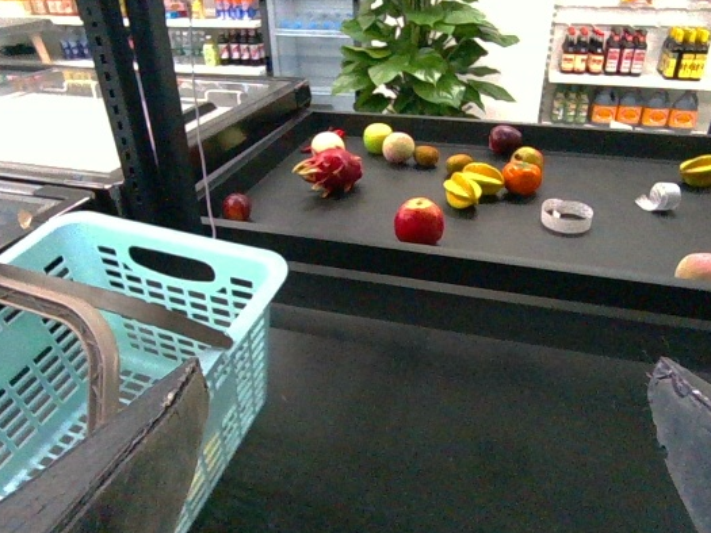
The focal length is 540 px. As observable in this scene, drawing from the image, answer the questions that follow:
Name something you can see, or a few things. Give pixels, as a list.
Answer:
- potted plant (425,33)
- dark counter (588,259)

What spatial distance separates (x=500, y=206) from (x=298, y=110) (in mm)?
706

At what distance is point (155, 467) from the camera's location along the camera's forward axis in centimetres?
8.3

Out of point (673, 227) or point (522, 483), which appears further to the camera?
point (673, 227)

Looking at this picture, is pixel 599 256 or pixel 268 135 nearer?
pixel 599 256

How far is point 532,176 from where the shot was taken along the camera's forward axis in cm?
114.3

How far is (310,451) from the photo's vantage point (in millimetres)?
612

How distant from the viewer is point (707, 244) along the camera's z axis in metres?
0.96

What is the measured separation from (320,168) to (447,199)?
0.916 feet

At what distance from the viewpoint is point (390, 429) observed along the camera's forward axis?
0.64 m

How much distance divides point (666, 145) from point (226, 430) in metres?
1.27

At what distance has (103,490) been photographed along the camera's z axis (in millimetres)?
71

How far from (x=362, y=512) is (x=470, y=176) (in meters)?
0.77

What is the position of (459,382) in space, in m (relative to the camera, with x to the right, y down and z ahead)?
(0.135, 0.149, 0.697)

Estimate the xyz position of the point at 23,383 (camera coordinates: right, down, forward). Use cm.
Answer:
(-33.0, 11.6, 54.6)

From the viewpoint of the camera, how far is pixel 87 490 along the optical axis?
0.226 ft

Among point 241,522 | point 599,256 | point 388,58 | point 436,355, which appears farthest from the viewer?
point 388,58

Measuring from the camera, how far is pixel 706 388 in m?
0.08
